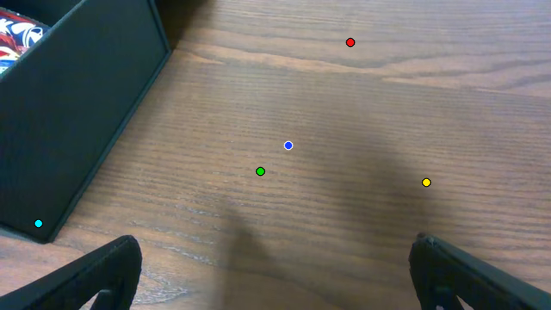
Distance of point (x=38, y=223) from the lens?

Around 6.0 inches.

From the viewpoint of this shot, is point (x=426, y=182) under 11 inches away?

Yes.

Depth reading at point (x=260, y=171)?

Point (x=260, y=171) sits about 7.3 inches away.

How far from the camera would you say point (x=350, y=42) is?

The camera is 10.4 inches from point (x=350, y=42).

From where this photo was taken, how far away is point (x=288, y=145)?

I'd say 7.8 inches.

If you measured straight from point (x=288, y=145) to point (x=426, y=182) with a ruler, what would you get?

Roughly 3.7 inches in a straight line.

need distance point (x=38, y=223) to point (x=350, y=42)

Around 10.8 inches, point to point.

